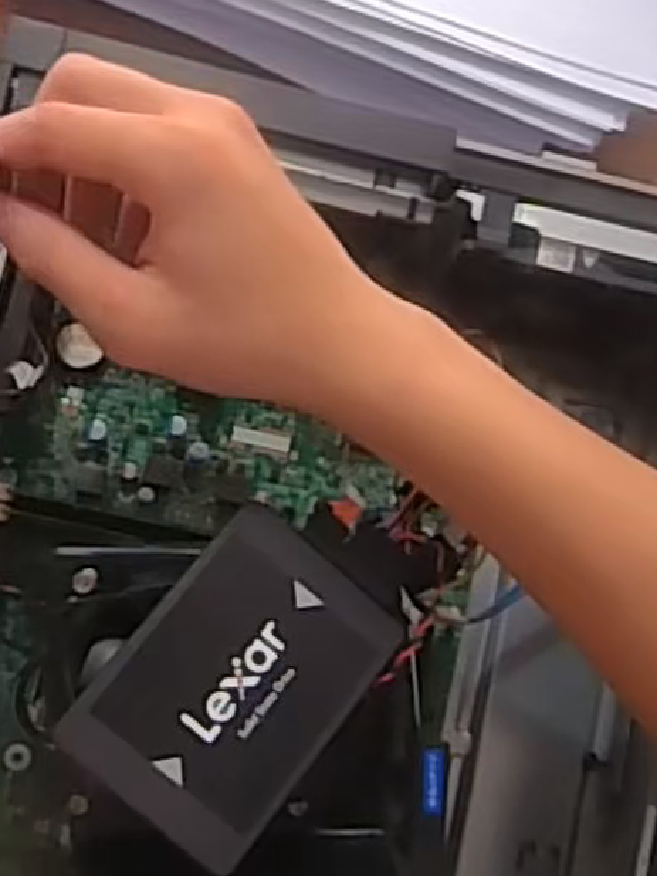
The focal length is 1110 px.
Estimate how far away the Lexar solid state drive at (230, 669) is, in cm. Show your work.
Edges: (335, 564), (132, 811)
True span ~ 10.1 cm
Span in the image = sqrt((335 - 132)**2 + (811 - 564)**2) = 320 px
Distance = focal length * true span / span in the image = 1110 * 10.1 / 320 = 35.0 cm
